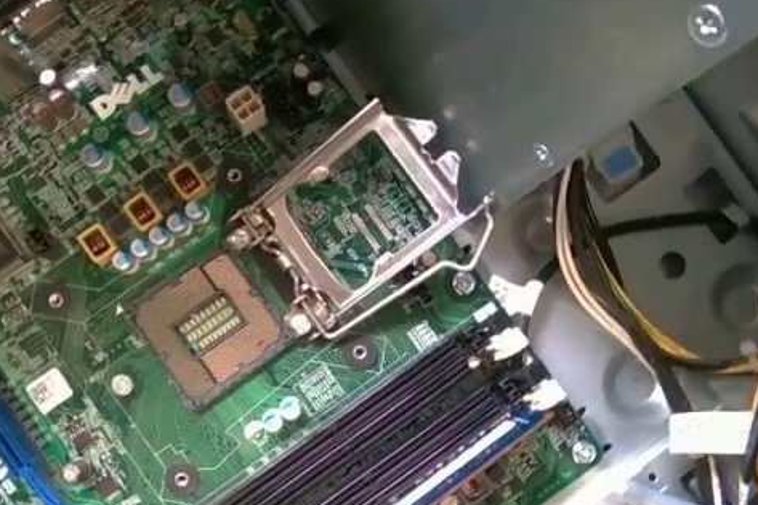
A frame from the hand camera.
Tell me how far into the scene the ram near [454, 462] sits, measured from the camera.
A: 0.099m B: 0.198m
B
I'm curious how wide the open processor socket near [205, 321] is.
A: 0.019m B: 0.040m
B
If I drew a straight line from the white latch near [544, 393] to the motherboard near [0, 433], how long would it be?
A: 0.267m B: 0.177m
B
